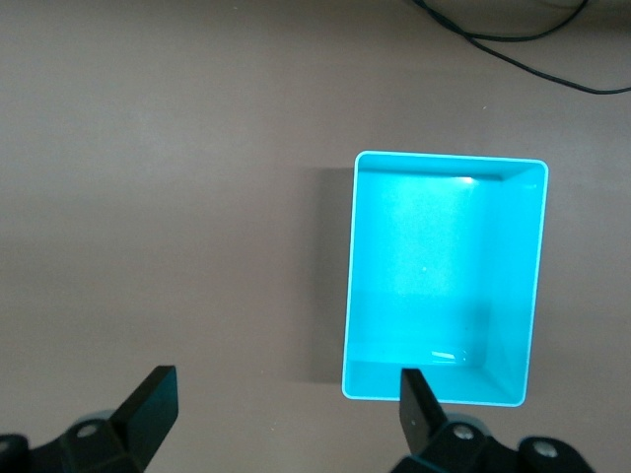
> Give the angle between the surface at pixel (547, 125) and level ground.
0°.
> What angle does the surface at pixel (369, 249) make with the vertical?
90°.
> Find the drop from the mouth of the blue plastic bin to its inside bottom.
4.2 inches.
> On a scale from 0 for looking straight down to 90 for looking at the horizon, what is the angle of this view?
5°.
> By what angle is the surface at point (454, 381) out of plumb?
3°.
